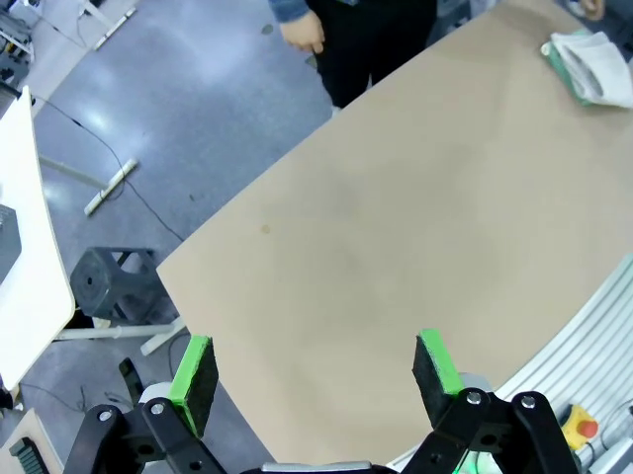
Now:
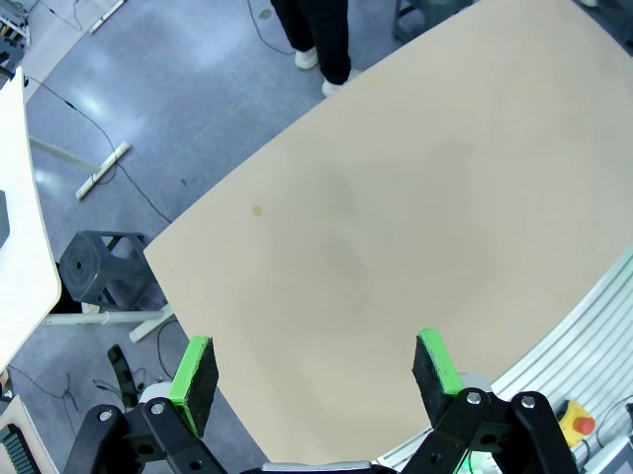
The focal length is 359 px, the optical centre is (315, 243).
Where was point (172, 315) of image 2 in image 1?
[183, 328]
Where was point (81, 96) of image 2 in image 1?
[87, 113]
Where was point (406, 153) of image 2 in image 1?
[408, 169]
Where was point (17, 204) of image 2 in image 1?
[28, 222]
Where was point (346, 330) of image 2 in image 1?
[354, 341]
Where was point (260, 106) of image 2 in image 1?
[265, 121]
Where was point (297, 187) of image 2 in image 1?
[303, 204]
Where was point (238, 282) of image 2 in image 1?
[249, 298]
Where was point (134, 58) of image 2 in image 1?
[138, 75]
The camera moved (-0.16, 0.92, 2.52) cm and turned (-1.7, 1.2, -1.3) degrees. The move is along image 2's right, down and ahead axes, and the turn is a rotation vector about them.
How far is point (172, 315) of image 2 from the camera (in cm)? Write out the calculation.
In image 1: (183, 328)
Lens distortion: too large to triangulate
Depth by eye ~ 163.8 cm
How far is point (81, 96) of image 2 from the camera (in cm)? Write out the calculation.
In image 1: (87, 113)
Lens distortion: too large to triangulate
Depth by eye ~ 209.2 cm
